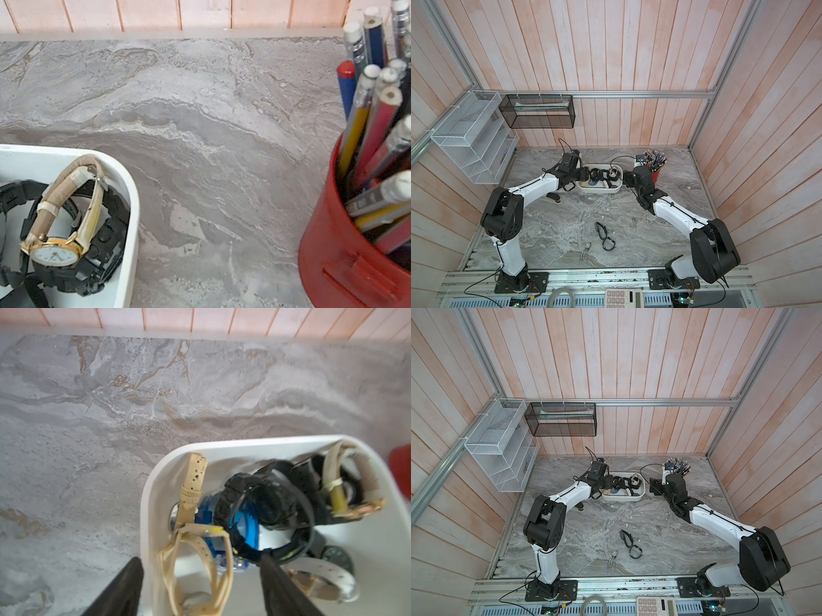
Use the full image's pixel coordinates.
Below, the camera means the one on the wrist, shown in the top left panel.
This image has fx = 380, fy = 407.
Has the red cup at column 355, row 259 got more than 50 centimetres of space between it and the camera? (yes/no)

No

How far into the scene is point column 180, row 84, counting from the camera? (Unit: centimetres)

40.6 centimetres

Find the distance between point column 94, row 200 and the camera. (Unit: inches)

9.8 inches

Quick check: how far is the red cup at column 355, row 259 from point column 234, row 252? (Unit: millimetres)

118 millimetres

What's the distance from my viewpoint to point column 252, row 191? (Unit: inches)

12.9 inches

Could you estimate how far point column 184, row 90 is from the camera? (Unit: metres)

0.401 metres

